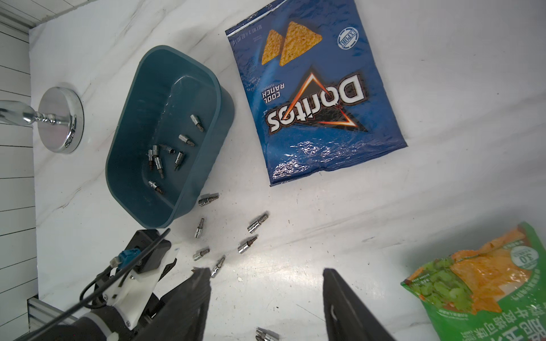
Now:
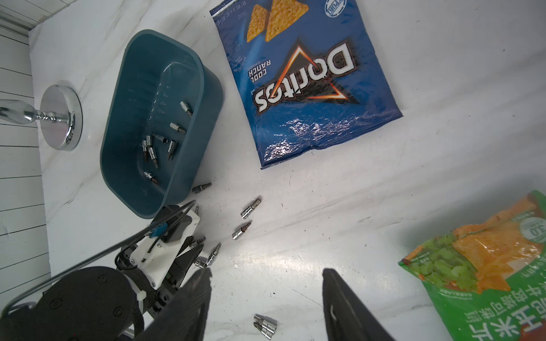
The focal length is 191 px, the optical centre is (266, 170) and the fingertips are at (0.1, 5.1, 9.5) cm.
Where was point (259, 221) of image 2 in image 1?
[265, 236]
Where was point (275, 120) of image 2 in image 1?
[287, 141]
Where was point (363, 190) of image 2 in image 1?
[368, 211]
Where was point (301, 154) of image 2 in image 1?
[309, 174]
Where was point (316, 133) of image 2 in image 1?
[326, 155]
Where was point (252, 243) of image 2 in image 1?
[257, 257]
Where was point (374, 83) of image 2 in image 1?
[382, 114]
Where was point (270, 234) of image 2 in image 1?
[275, 249]
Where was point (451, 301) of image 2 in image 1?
[449, 321]
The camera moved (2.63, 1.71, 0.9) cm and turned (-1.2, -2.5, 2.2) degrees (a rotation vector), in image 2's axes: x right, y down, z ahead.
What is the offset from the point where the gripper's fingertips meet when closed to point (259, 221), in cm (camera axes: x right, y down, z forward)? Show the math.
In image 1: (265, 236)
Lens distortion: small
With the camera's turn undone = (265, 236) rotated by (1.2, 2.5, -2.2) degrees = (276, 231)
Shift in x = 276 - 259 = 17 px
Pixels from centre = 276 - 266 = 10 px
Depth = (focal length * move right - pixels from centre * move ahead) / shift = (191 * 2.63 - 10 * 0.9) / 17 = (502.33 - 9) / 17 = 493.33 / 17 = 29.0 cm
Right of the camera ~ -1.1 cm
Down from the camera ~ 7.2 cm
Offset = (right, down, depth) - fingertips = (-1.1, 7.2, 29.0) - (0.1, 5.1, 9.5) = (-1.2, 2.1, 19.5) cm
Between the fingers? no
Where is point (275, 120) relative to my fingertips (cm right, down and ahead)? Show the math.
In image 1: (287, 141)
Lens distortion: small
With the camera's turn undone = (287, 141) rotated by (1.2, 2.5, -2.2) degrees = (294, 136)
Shift in x = 294 - 275 = 19 px
Pixels from centre = 294 - 266 = 28 px
Depth = (focal length * move right - pixels from centre * move ahead) / shift = (191 * 2.63 - 28 * 0.9) / 19 = (502.33 - 25.2) / 19 = 477.13 / 19 = 25.1 cm
Right of the camera ~ 1.2 cm
Down from the camera ~ -6.2 cm
Offset = (right, down, depth) - fingertips = (1.2, -6.2, 25.1) - (0.1, 5.1, 9.5) = (1.1, -11.3, 15.6) cm
Between the fingers? no
